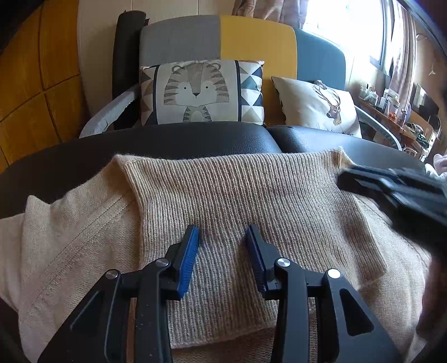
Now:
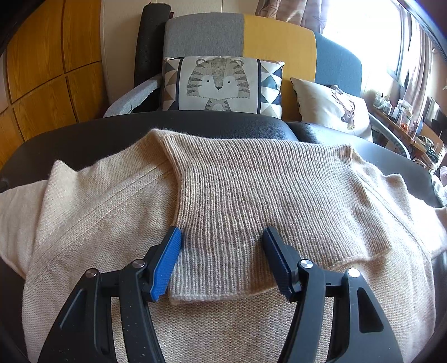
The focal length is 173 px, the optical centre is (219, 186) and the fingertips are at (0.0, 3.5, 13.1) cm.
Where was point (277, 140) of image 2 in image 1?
[251, 155]
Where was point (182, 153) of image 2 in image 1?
[145, 181]
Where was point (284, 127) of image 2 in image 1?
[264, 134]
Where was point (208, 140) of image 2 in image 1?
[172, 162]
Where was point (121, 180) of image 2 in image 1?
[88, 214]
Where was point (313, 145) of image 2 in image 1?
[294, 155]
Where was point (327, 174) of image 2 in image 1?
[310, 190]
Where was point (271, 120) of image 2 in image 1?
[250, 127]
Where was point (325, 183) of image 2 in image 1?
[308, 203]
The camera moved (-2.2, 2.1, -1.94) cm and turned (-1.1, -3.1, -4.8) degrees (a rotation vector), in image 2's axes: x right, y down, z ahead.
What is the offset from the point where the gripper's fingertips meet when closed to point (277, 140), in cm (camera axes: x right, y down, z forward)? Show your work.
In image 1: (251, 155)
Lens distortion: too large to triangulate
Depth ≈ 18.0 cm
Right of the camera ≈ 6.4 cm
Down from the camera ≈ -5.1 cm
From the fingertips = (right, down, depth) - fingertips = (6.4, -5.1, 18.0) - (0.0, 3.5, 13.1) = (6.4, -8.6, 4.9) cm
Between the fingers? no
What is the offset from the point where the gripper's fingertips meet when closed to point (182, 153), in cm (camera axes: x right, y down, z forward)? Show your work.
In image 1: (145, 181)
Lens distortion: too large to triangulate
Depth ≈ 16.6 cm
Right of the camera ≈ -3.7 cm
Down from the camera ≈ -3.3 cm
From the fingertips = (right, down, depth) - fingertips = (-3.7, -3.3, 16.6) - (0.0, 3.5, 13.1) = (-3.7, -6.8, 3.5) cm
Between the fingers? no
